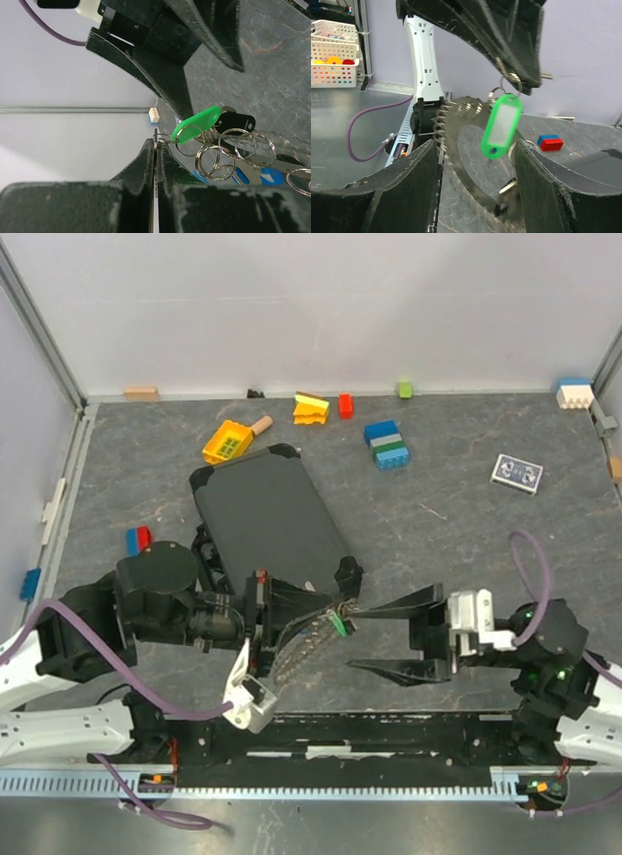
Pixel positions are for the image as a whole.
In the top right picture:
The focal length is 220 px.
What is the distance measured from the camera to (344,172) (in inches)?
18.87

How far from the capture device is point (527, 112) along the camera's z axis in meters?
0.88

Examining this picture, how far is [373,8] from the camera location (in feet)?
2.20

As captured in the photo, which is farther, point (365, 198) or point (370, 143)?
point (370, 143)

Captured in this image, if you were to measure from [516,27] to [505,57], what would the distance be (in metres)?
0.04

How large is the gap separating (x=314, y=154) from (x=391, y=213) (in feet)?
1.77

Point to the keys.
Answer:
(459, 111)

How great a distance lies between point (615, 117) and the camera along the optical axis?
892 mm

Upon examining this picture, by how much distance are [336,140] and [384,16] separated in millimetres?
392

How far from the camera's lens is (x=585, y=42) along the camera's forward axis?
716 millimetres

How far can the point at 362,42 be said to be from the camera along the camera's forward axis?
0.71m

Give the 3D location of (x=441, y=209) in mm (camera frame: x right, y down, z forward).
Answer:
(-49, 188, 445)

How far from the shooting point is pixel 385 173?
0.293ft

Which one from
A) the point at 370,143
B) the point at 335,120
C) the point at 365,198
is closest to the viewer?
the point at 365,198

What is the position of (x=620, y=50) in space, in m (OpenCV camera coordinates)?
(0.532, -0.228, 0.729)

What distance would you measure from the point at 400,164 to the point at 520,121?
0.69 metres

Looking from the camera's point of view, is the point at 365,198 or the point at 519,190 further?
the point at 519,190

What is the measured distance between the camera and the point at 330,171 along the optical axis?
47.6 centimetres
